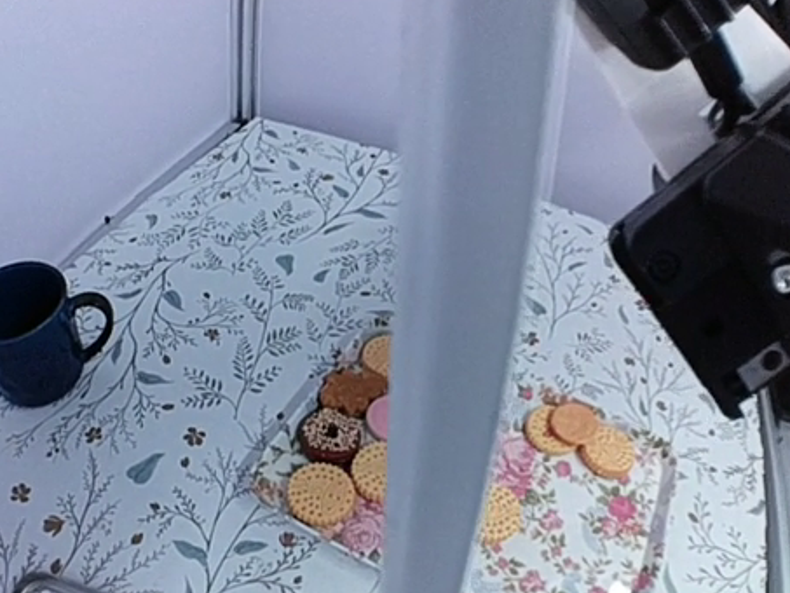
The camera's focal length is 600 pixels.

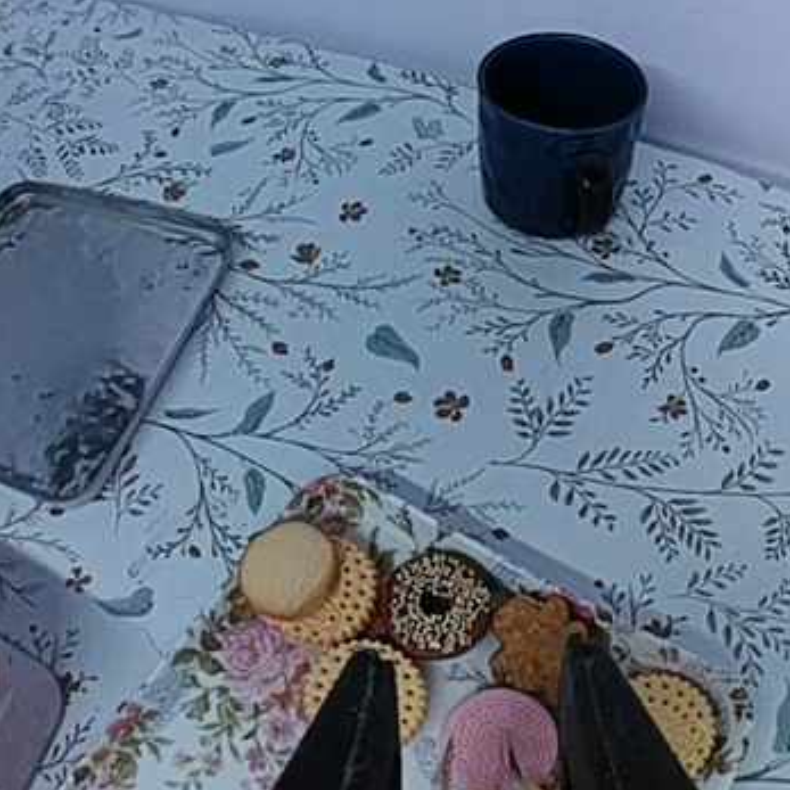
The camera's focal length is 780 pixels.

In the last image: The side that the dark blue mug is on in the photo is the right.
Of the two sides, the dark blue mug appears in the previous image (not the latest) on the left.
